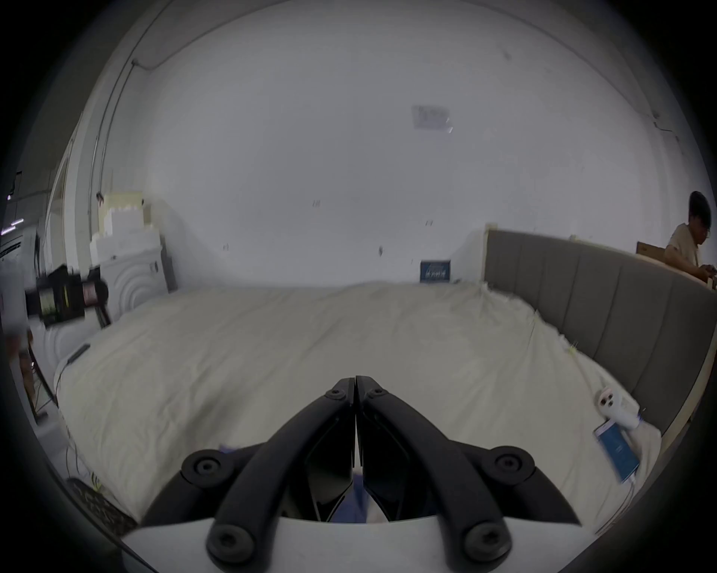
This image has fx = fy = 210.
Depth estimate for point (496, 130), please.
Close to 34.4in.
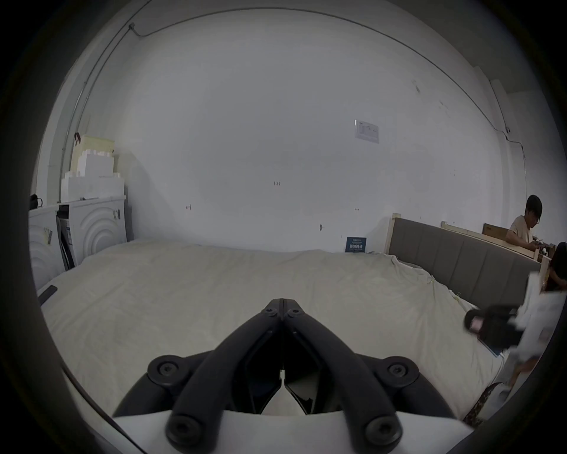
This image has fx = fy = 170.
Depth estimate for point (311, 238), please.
Close to 47.4in.
